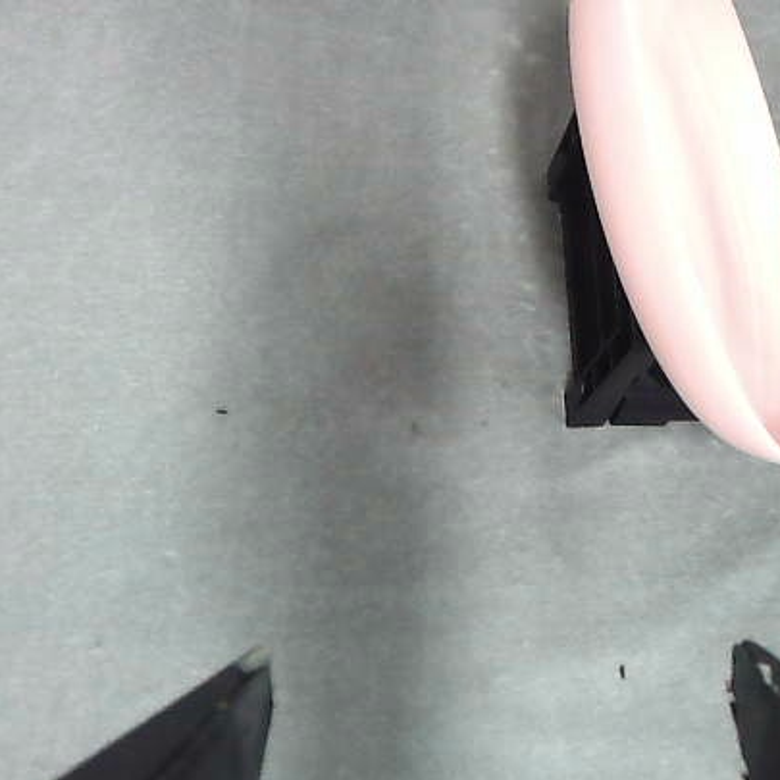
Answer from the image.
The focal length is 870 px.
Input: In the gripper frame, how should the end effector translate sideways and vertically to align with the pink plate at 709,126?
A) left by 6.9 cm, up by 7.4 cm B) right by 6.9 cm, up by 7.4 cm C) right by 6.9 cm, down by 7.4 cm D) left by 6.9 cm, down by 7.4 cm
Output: B)
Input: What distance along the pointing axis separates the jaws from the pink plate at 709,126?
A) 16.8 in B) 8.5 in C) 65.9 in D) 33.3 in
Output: B)
